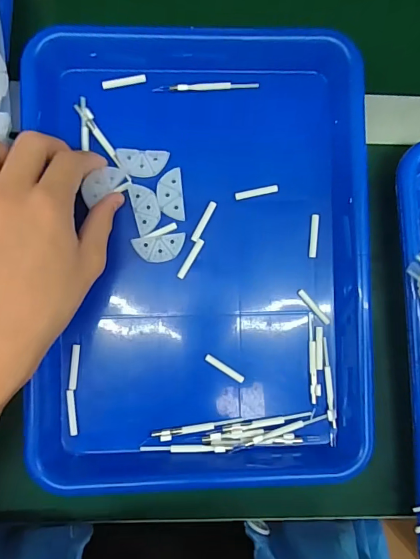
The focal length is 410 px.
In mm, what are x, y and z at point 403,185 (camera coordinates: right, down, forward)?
(143, -70, 306)

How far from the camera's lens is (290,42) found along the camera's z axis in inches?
12.45

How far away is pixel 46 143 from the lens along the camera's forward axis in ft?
0.879

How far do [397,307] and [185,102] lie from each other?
0.758 ft

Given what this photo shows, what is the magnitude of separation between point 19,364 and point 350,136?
0.273 m

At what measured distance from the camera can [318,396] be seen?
0.321 meters

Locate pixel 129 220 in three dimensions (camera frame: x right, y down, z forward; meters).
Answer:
(-0.061, -0.045, 0.314)

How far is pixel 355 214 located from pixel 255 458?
200 mm

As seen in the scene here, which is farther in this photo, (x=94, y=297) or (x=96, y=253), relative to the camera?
(x=94, y=297)

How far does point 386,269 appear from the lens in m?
0.334

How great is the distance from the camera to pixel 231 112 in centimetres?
32.4

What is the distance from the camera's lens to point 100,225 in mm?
290

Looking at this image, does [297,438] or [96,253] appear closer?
[96,253]

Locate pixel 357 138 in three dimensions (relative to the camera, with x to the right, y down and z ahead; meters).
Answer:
(0.109, -0.104, 0.306)

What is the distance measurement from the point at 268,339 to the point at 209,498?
147 millimetres

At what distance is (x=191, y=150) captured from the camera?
321mm

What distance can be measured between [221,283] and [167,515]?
0.640ft

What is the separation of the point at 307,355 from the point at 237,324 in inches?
2.37

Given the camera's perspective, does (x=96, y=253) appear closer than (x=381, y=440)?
Yes

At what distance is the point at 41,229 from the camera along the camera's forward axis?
9.40 inches

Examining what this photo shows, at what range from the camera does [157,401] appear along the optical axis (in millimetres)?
317
